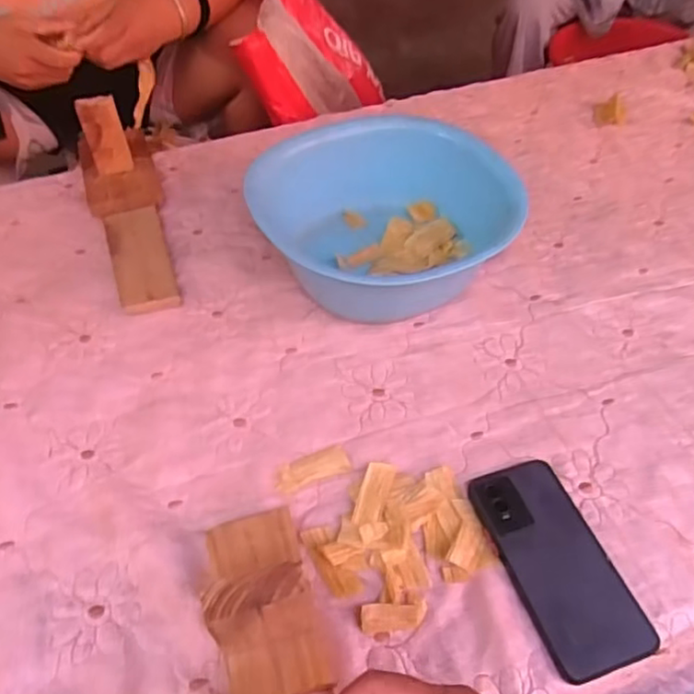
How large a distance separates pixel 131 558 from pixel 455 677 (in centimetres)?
26.1

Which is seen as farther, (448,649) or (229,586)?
(448,649)

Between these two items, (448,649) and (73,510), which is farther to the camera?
(73,510)

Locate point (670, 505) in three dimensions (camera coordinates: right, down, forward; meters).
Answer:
(0.270, 0.132, 0.532)

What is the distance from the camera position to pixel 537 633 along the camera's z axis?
0.469 metres

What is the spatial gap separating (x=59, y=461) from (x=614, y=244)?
632 mm

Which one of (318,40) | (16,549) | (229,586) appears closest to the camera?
(229,586)

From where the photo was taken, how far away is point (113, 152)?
2.468 ft

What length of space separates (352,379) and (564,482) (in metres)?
0.213

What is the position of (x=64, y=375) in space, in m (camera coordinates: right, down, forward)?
(-0.277, 0.028, 0.627)

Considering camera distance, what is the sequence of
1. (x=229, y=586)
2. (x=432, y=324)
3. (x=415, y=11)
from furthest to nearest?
(x=415, y=11) → (x=432, y=324) → (x=229, y=586)

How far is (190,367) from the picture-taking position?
63.1 centimetres

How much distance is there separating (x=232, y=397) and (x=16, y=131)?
2.278 feet

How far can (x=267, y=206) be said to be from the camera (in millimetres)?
654

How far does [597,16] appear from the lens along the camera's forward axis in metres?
1.330

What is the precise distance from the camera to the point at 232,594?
38.9 centimetres

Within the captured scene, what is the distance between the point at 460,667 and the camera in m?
0.451

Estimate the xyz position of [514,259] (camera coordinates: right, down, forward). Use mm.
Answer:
(191, -100, 728)

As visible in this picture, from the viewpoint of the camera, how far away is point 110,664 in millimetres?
454

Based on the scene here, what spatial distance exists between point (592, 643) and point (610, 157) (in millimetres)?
641

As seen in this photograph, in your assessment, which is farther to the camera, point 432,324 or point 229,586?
point 432,324

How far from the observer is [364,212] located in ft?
2.500

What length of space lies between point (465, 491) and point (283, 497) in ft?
0.506
